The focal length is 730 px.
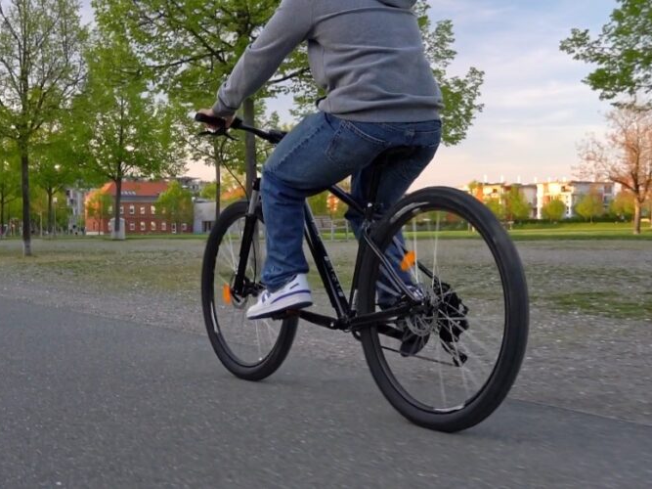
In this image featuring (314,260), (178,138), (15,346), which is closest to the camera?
(314,260)

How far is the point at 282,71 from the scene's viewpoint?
13622 mm

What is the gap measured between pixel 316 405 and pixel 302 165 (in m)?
1.03

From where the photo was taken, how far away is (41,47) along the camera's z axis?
67.7 ft

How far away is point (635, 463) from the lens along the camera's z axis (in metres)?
2.32

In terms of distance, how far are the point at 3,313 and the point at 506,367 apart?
19.2 ft

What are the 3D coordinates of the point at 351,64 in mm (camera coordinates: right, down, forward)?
(100, -706, 2850)

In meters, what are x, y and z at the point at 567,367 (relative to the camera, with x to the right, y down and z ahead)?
(1.37, 0.70, 4.14)

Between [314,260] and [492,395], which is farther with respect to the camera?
[314,260]

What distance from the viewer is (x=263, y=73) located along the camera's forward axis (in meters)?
3.17

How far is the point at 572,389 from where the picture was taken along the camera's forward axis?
3.53 metres

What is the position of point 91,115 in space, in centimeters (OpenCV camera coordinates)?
(-690, -378, 2137)

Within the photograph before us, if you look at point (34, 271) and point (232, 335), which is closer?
point (232, 335)

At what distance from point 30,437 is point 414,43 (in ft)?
6.97

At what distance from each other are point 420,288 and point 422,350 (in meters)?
0.26

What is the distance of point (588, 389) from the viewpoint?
3530 mm

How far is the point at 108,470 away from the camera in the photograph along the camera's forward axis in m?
2.34

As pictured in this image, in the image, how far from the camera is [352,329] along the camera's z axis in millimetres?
3088

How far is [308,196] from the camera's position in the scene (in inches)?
126

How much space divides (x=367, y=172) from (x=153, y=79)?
11.5 metres

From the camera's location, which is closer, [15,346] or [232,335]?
[232,335]

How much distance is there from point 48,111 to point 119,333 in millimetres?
17160

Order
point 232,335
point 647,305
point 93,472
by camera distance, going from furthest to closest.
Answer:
point 647,305 → point 232,335 → point 93,472
